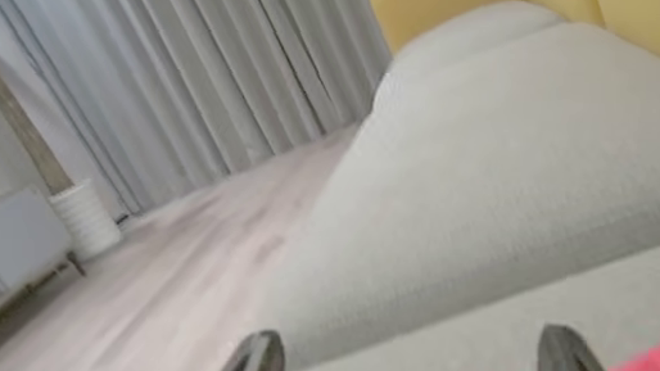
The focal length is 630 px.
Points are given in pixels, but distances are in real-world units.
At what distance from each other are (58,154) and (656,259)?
3869 millimetres

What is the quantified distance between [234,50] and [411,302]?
339.9 cm

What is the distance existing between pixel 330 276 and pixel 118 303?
194.4 centimetres

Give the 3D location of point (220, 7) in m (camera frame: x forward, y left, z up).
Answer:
(3.733, 0.581, 0.947)

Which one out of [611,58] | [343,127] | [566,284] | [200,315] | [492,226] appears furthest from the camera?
[343,127]

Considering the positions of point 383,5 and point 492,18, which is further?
point 383,5

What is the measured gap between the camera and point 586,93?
0.769 meters

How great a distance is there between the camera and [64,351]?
6.952 feet

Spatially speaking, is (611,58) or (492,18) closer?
(611,58)

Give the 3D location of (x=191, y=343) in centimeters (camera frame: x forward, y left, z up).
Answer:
(165.4, 36.1, -41.2)

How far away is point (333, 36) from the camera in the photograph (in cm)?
367.5

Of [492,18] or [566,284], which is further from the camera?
[492,18]

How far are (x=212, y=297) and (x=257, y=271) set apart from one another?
0.155 metres

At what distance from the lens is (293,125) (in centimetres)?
384.9

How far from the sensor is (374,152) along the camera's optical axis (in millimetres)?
989

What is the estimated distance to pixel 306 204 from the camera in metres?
2.449

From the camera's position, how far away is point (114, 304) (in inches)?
93.27

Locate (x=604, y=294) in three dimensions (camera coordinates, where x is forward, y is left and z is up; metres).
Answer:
(0.335, -0.153, -0.059)

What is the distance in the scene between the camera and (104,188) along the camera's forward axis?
412.7cm

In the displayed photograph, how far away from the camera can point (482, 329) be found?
358 mm

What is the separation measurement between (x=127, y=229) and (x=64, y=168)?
49.3 centimetres

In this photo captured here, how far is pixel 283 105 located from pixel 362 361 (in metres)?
3.498

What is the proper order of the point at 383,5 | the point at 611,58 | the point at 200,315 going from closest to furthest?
1. the point at 611,58
2. the point at 200,315
3. the point at 383,5
